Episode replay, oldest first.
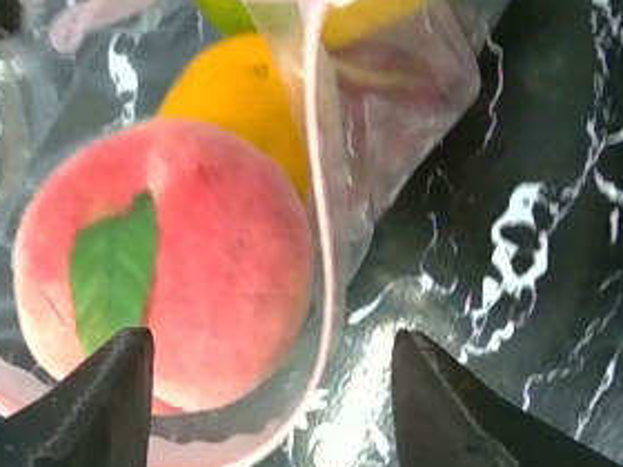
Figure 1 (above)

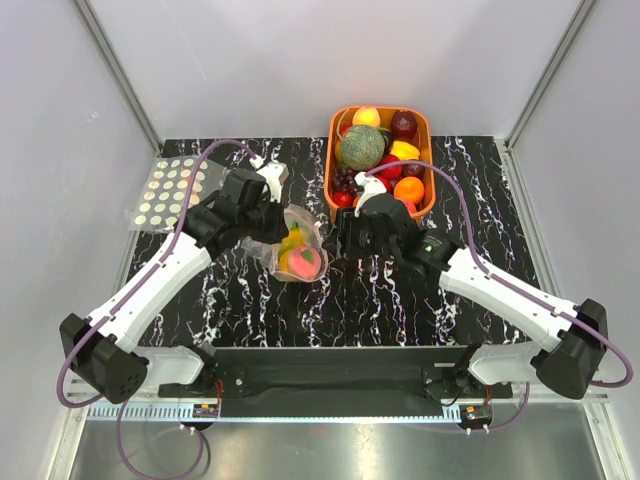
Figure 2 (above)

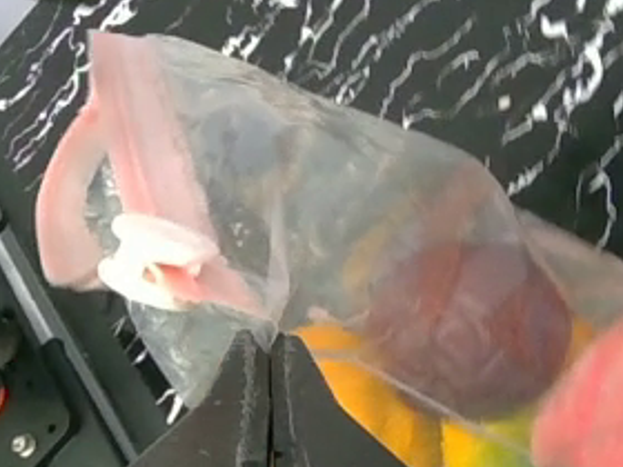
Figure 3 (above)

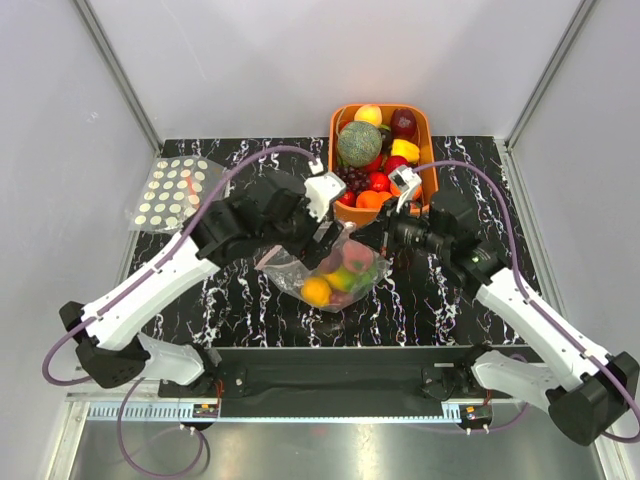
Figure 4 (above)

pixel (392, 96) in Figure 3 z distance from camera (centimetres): 50.5
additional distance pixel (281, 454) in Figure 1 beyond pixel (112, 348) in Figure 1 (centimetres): 25.9
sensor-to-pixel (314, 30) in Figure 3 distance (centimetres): 55.4
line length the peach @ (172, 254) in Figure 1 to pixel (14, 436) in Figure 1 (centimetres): 9.6
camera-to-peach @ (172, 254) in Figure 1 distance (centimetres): 19.0
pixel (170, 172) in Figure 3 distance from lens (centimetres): 14.5
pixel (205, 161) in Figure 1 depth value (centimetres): 20.2
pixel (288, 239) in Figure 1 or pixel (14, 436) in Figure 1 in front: pixel (14, 436) in Figure 1
